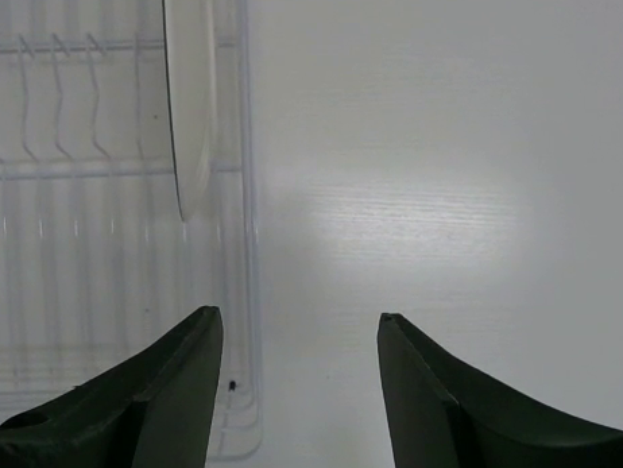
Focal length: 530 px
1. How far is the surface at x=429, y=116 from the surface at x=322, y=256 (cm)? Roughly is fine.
16
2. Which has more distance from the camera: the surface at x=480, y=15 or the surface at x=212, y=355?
surface at x=480, y=15
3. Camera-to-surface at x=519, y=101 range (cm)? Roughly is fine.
48
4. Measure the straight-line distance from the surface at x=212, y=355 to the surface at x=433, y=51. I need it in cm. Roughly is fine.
41
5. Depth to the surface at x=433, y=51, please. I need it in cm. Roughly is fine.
47
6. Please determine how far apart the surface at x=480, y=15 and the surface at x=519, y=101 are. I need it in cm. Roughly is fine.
8
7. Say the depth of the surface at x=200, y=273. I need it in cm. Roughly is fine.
47
